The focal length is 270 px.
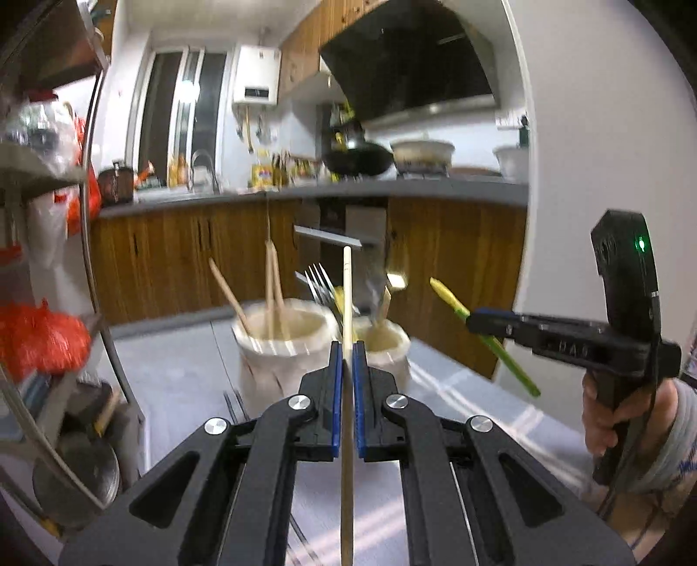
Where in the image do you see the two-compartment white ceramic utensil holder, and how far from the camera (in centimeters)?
[279,348], 17.8 centimeters

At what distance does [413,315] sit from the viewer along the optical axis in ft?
2.25

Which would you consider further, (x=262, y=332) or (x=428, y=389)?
(x=428, y=389)

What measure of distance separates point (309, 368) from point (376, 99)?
148.1cm

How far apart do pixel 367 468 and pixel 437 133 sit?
135.4 centimetres

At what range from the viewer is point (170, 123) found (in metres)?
1.51

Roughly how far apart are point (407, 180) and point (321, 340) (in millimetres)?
519

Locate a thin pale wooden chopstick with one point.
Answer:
(347,304)

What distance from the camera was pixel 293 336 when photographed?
0.808 feet

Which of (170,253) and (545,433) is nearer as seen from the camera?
(545,433)

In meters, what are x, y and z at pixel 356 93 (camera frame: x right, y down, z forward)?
(0.068, -1.095, 1.241)

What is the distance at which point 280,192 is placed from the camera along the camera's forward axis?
129.8 cm

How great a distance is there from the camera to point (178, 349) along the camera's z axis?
1.23 metres

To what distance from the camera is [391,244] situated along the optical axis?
71.5 centimetres

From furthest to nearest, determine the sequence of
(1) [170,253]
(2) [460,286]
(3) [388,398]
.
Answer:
(1) [170,253]
(2) [460,286]
(3) [388,398]

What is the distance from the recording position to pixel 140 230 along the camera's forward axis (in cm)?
114.4

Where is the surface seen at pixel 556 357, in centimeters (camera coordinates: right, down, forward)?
(11.8, 4.0, 11.2)

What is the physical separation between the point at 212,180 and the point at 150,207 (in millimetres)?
650

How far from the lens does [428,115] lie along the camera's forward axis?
1096 mm
